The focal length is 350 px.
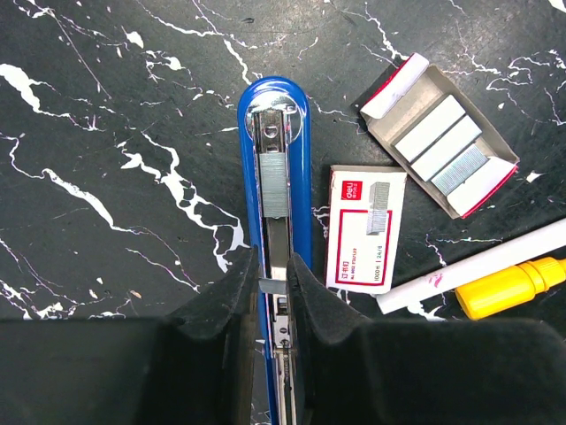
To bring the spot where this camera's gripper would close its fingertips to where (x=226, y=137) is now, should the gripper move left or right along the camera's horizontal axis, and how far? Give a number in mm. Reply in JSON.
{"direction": "left", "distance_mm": 25}

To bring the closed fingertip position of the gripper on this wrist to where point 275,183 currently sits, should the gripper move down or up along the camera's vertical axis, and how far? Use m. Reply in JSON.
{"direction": "up", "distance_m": 0.033}

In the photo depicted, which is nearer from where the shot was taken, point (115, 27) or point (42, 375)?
point (42, 375)

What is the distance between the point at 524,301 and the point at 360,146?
0.409 ft

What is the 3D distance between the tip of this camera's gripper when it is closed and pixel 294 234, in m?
0.037

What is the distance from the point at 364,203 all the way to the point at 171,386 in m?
0.151

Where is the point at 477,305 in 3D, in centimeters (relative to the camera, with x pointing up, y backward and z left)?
(-5.0, -18.9, -11.0)

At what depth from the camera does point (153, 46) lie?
0.173m

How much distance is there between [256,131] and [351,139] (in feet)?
0.179

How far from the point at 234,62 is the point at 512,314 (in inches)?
8.59

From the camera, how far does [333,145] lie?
0.184 m

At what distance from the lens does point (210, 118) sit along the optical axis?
18.2 cm

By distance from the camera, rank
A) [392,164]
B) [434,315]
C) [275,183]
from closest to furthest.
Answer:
[275,183] → [392,164] → [434,315]

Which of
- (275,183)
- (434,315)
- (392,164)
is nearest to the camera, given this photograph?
(275,183)

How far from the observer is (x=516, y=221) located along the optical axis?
7.54 inches

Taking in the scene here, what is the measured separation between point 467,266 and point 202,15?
193mm

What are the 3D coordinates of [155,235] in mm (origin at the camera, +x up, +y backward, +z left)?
(-13, -206, 72)

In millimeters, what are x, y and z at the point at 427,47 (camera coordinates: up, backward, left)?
(81, -166, -73)

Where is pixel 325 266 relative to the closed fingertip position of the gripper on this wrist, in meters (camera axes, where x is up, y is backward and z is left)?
(-0.011, -0.051, -0.030)

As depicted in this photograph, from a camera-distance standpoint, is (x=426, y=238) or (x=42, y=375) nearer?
(x=42, y=375)

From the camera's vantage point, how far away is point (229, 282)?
10.3 cm

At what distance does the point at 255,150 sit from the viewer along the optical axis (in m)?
0.159

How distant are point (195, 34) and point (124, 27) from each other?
36 millimetres

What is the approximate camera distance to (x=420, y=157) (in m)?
0.174

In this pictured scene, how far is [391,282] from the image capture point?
0.190 meters

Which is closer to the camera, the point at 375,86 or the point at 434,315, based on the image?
the point at 375,86

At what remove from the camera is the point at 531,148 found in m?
0.179
